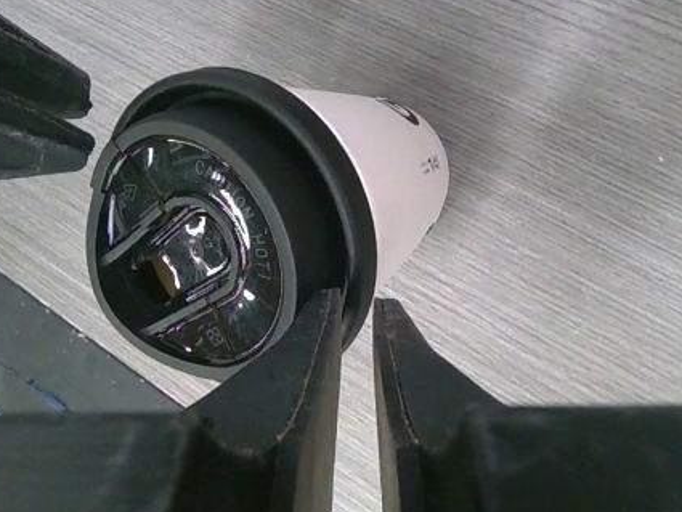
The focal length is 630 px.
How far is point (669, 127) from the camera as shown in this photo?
0.213 metres

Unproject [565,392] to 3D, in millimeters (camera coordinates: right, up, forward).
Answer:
(93, -56, 257)

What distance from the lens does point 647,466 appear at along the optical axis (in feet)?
0.107

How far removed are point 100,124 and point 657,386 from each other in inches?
11.42

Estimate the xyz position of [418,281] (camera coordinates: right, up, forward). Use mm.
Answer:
(34, -11, 273)

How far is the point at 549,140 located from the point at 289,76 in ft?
0.375

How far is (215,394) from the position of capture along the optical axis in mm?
89

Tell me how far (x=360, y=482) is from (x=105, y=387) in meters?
0.169

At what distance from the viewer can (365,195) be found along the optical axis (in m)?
0.151

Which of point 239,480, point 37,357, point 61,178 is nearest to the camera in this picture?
point 239,480

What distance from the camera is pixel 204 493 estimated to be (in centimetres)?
4.6

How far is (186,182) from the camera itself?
0.155 meters

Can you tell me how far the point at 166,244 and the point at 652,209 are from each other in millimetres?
170

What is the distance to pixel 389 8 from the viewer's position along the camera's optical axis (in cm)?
24.6

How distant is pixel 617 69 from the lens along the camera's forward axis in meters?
0.216

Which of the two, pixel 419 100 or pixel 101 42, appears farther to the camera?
pixel 101 42

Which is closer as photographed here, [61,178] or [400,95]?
[400,95]

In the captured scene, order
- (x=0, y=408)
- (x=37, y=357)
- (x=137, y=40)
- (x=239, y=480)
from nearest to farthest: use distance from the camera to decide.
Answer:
1. (x=239, y=480)
2. (x=137, y=40)
3. (x=37, y=357)
4. (x=0, y=408)

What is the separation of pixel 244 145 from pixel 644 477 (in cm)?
12.4

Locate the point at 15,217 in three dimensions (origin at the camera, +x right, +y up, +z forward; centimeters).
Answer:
(-19.4, 2.3, 38.0)

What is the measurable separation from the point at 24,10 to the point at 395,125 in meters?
0.240

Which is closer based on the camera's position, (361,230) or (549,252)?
(361,230)

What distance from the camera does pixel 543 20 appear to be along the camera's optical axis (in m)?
0.222
